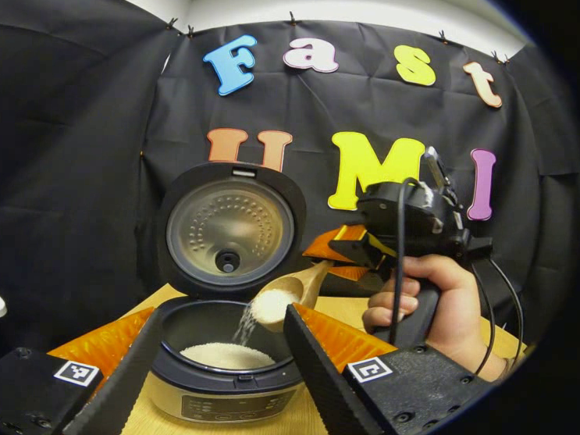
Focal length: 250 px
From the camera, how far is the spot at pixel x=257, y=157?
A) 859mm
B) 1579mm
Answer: A)
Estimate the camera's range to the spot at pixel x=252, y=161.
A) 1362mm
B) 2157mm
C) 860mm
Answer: C)
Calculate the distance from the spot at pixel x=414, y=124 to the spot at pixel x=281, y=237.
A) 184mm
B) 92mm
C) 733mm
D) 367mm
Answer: C)
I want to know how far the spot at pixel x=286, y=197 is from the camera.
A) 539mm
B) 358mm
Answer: B)
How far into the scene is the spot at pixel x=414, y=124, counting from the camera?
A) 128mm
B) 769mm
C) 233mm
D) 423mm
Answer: B)
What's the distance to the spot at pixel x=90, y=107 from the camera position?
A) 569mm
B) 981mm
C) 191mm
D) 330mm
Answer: A)
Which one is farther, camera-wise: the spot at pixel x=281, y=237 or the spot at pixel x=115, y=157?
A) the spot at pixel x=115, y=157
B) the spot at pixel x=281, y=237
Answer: A)
